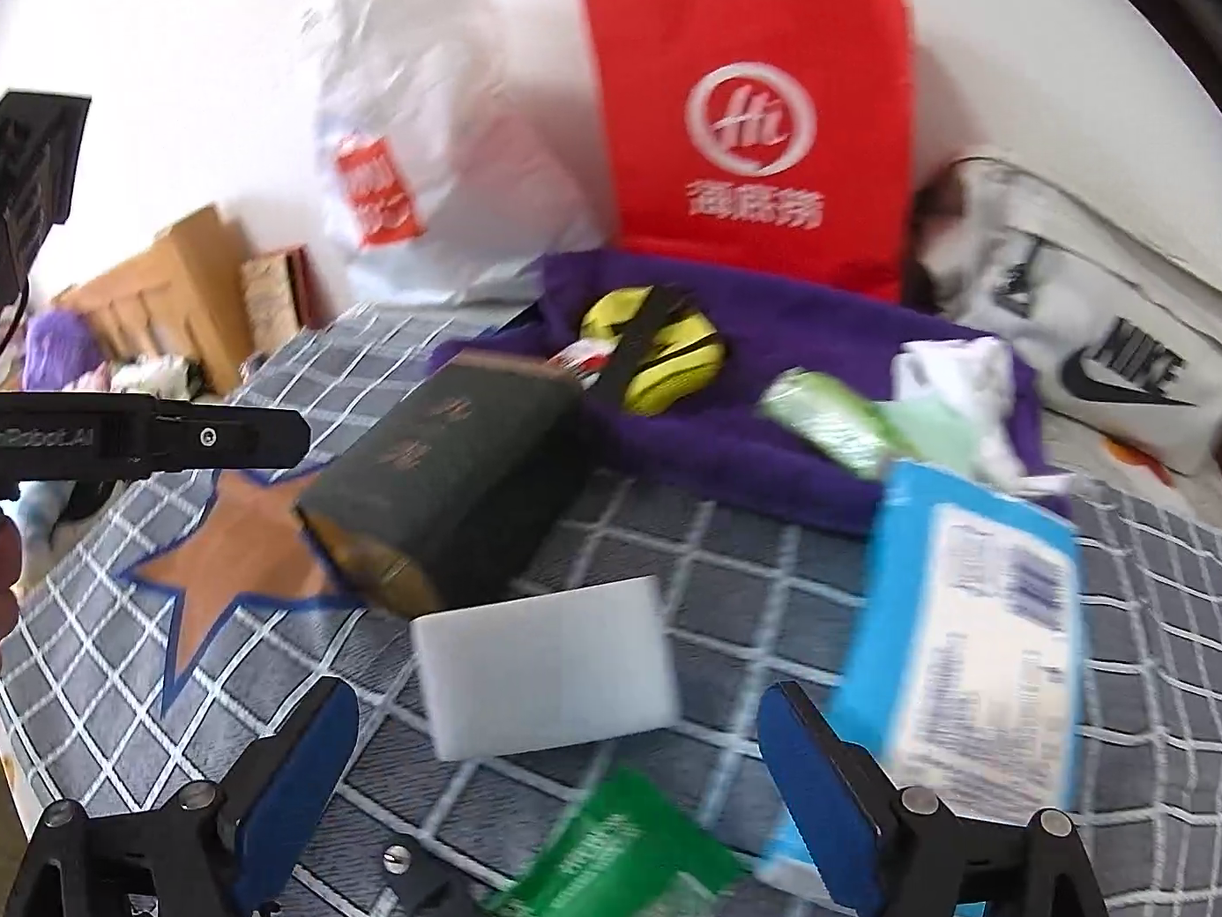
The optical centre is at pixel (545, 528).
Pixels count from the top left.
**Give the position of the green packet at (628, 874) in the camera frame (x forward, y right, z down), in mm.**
144, 21, 104

